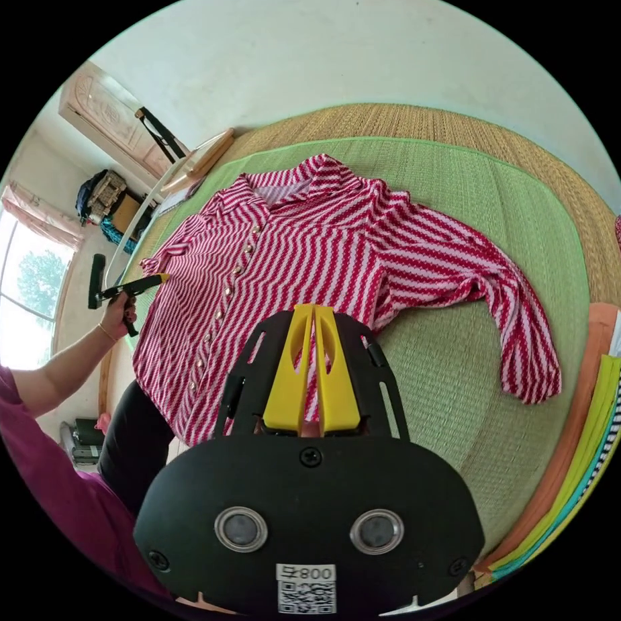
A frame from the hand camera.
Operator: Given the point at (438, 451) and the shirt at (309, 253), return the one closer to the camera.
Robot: point at (438, 451)
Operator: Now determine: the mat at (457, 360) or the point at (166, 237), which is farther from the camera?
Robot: point at (166, 237)
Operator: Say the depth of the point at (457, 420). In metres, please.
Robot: 0.147
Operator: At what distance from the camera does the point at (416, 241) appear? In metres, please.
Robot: 0.220
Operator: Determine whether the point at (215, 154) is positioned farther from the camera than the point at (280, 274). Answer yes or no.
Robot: yes
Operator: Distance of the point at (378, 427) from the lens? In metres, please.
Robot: 0.057
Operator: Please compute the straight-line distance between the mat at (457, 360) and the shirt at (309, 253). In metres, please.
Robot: 0.238
